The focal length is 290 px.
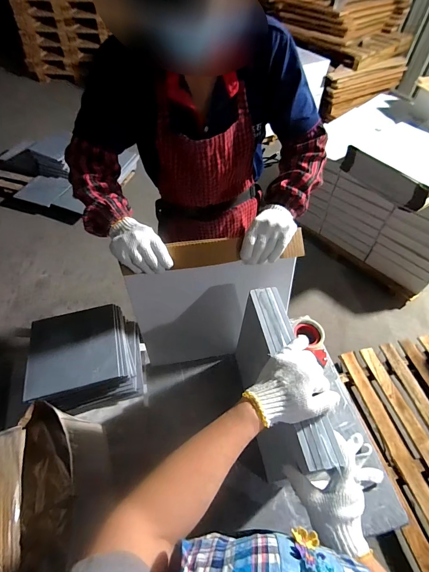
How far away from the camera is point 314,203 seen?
5.947 feet

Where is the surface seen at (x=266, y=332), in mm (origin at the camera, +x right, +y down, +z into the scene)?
(93, 83, 517)

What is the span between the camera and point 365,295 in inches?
67.60

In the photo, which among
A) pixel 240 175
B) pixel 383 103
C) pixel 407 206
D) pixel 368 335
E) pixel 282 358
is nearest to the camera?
pixel 282 358

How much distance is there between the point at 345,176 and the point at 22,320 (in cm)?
194.9

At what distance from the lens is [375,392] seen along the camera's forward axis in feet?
4.361

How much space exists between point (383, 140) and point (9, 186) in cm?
258.3

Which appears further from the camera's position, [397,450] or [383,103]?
[383,103]

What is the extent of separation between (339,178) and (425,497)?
148.3 centimetres

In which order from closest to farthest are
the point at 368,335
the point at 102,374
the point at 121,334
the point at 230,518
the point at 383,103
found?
the point at 230,518
the point at 102,374
the point at 121,334
the point at 368,335
the point at 383,103

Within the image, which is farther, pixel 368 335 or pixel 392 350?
pixel 368 335

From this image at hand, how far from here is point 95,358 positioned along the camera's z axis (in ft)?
3.352

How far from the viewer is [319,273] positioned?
1800 millimetres

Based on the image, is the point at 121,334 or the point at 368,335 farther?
the point at 368,335

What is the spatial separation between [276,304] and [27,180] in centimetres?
253.3

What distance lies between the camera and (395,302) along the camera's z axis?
67.17 inches

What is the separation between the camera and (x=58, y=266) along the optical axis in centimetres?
185.2

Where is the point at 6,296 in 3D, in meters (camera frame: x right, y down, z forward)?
(-1.222, 0.061, 1.721)

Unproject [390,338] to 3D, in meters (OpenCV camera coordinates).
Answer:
(0.957, 0.284, 1.576)

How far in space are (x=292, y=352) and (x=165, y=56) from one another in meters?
0.598

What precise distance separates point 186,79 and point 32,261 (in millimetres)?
1719

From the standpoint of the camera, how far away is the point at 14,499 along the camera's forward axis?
21.63 inches

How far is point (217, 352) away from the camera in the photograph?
31.32 inches
